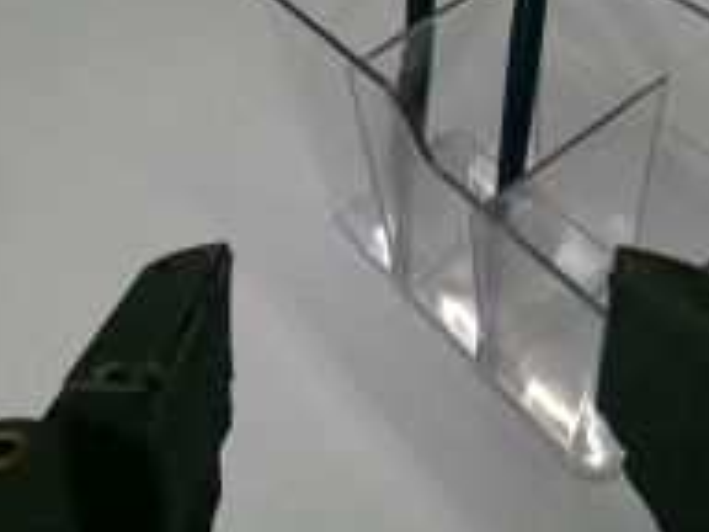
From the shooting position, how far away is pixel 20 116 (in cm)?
35.1

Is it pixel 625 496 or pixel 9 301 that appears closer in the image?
pixel 625 496

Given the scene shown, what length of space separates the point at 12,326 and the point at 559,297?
0.206 meters

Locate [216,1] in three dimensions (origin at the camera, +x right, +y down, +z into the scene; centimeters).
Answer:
(-6.5, -12.3, 37.0)

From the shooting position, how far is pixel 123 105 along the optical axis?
0.341 metres

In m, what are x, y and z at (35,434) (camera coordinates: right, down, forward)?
(-0.027, 0.014, 0.069)

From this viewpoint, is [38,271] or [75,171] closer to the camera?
[38,271]

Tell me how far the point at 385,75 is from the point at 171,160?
5.86 inches

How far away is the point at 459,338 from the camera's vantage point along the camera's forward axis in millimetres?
247

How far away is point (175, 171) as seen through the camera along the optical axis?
0.312 metres

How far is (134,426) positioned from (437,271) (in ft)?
0.532

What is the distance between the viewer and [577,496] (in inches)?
8.48

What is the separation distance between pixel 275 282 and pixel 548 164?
0.121 metres

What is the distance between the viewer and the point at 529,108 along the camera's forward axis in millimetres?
212

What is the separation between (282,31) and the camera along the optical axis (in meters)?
0.208

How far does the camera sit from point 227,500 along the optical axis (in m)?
0.233

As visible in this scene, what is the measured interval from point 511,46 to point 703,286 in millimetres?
126

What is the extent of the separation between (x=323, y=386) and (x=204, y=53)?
0.175 meters

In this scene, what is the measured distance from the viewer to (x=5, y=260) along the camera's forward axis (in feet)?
0.998

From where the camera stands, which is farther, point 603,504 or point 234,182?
point 234,182

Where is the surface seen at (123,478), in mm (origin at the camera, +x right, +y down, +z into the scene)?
(-20, 19, 70)

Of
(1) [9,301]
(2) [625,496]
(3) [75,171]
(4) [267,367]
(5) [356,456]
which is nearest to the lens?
(2) [625,496]

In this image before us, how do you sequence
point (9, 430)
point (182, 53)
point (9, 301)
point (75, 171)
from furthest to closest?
point (182, 53) > point (75, 171) > point (9, 301) > point (9, 430)
